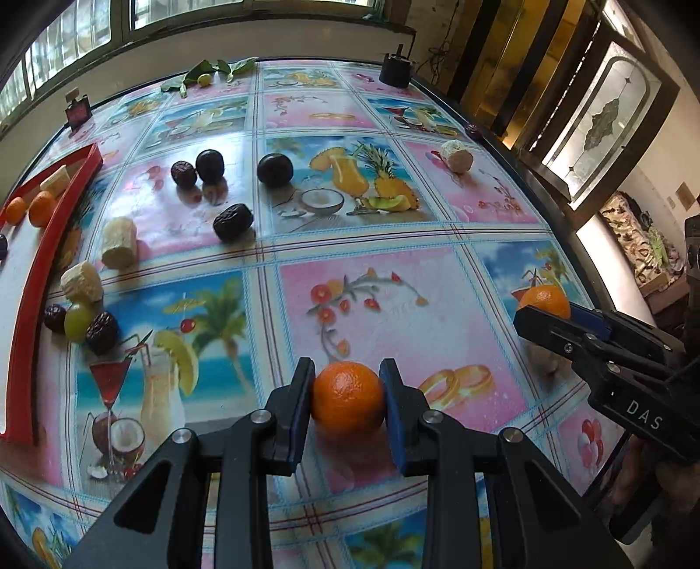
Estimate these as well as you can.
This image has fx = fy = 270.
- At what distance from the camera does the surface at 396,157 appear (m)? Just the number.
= 0.234
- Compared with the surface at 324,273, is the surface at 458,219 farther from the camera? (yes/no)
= Yes.
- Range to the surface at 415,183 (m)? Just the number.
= 0.217
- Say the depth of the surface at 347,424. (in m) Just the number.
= 0.089
